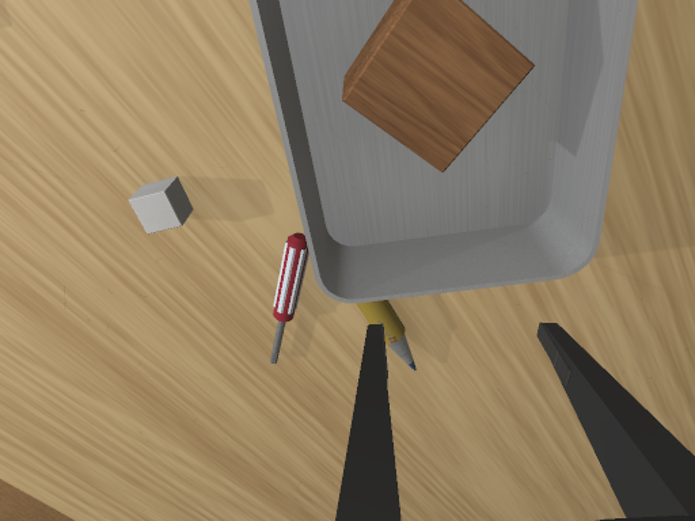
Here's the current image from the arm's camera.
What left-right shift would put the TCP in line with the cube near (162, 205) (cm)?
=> left: 12.6 cm
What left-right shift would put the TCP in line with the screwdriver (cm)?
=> left: 6.4 cm
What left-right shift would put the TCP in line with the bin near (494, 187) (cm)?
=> right: 5.0 cm
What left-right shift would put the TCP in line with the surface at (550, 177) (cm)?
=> right: 7.9 cm
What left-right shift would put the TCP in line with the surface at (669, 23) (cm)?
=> right: 11.7 cm
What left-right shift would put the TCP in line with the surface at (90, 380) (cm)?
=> left: 22.1 cm
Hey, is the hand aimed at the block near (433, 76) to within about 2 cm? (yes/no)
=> no
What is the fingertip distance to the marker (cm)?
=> 17.2 cm
